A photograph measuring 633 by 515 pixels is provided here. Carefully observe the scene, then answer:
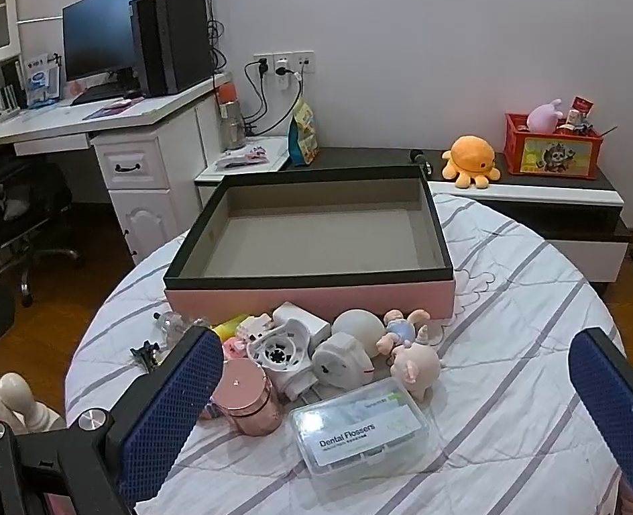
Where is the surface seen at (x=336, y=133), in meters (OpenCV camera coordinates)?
(0.071, -0.488, 1.594)

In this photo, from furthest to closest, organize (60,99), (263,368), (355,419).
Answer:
(60,99), (263,368), (355,419)

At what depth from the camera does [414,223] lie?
52.5cm

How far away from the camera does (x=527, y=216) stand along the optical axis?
1205 mm

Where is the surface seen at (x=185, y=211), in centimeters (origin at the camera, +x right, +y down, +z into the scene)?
(-46.7, -15.0, 140.7)

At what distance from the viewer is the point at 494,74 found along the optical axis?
129.6cm

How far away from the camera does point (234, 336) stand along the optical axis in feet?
1.243

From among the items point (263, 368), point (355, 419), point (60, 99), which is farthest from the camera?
point (60, 99)

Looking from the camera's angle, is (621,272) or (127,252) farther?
(127,252)

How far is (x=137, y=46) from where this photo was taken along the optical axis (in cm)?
123.3

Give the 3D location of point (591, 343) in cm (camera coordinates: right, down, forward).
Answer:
(6.9, 2.4, 8.8)

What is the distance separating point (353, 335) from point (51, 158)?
7.515 feet

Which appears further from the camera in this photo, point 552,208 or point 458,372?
point 552,208

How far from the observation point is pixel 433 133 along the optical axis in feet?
4.883

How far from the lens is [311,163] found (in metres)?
1.508

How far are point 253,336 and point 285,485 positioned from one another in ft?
0.436

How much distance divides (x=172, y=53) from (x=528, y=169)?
51.28 inches

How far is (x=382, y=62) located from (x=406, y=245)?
1.146 meters

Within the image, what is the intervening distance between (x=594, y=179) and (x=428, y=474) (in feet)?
4.454

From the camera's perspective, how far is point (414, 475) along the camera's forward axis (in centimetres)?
26.1

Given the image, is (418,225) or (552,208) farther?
(552,208)

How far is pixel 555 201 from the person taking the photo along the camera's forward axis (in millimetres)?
1126

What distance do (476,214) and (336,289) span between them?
260 mm
